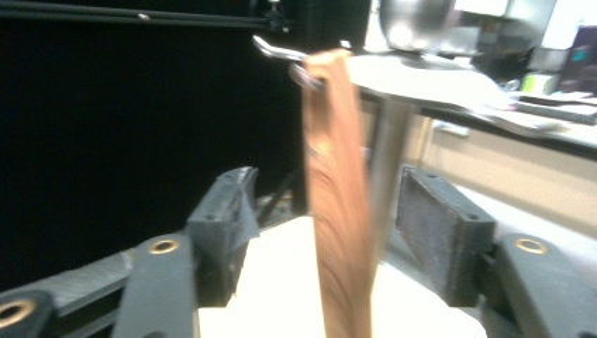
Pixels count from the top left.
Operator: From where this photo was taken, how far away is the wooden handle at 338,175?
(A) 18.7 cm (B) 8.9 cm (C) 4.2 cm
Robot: (B) 8.9 cm
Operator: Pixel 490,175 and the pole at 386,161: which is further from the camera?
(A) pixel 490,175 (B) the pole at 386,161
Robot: (A) pixel 490,175
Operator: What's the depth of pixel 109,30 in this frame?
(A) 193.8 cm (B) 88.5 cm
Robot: (B) 88.5 cm
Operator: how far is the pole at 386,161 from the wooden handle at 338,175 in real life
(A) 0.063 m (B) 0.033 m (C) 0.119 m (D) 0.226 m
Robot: (A) 0.063 m
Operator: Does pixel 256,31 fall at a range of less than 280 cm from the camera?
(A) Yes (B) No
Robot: (A) Yes
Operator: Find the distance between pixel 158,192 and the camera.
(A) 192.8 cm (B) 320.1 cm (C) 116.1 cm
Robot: (C) 116.1 cm
